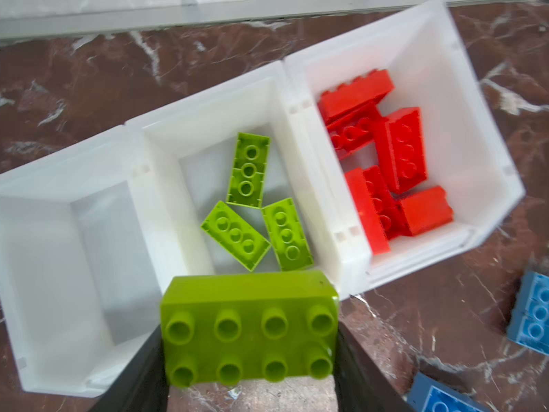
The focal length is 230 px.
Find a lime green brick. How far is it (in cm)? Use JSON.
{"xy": [227, 228], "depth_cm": 22.4}
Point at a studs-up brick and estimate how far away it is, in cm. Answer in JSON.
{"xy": [398, 132], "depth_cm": 19.4}
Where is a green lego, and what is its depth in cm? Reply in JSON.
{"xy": [252, 325], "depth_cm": 8.0}
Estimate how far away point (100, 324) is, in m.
0.23
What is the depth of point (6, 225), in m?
0.17
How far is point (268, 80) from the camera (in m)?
0.17
